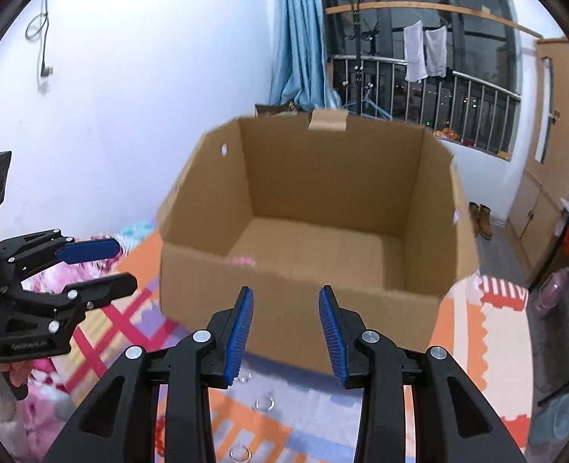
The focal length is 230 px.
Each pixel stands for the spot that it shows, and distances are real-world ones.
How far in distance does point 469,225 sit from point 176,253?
27.4 centimetres

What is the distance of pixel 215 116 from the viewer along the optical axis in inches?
44.87

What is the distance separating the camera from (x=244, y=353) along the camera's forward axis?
0.234 metres

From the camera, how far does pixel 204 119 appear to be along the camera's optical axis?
42.40 inches

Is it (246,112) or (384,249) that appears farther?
(246,112)

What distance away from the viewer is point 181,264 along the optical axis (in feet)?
0.691

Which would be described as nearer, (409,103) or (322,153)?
(322,153)

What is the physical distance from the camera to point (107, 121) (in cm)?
61.1

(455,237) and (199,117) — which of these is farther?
(199,117)

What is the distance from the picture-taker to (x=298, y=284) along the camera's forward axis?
7.04 inches

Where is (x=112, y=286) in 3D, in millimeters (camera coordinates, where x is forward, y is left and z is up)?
(119, 114, -35)

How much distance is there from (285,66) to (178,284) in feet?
5.728

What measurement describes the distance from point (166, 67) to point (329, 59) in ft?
3.842

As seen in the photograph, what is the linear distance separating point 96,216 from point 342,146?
0.893m

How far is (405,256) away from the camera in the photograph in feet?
1.017

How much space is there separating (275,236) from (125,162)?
2.546 ft

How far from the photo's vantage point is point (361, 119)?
276 mm

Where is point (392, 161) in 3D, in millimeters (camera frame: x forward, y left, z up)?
(290, -150, 98)

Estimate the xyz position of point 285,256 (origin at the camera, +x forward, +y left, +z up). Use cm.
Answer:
(35.2, -0.2, -3.8)

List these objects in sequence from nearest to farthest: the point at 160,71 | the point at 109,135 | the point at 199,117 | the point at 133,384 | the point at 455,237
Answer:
the point at 133,384, the point at 455,237, the point at 109,135, the point at 160,71, the point at 199,117

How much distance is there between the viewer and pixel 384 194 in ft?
1.064

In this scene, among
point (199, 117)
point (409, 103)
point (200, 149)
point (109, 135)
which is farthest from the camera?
point (409, 103)

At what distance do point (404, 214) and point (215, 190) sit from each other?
0.935 ft
